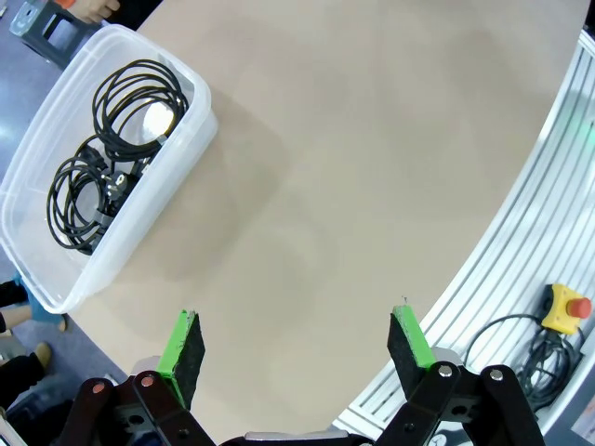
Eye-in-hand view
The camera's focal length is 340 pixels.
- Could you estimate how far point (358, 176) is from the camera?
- 40.7 cm
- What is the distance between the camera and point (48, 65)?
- 142.2 cm
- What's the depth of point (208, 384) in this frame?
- 42.6 cm
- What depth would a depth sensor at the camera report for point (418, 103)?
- 39.9 cm
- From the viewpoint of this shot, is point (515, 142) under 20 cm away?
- no
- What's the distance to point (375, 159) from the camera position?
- 40.5 cm
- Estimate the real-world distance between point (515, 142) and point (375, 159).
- 20.7 cm
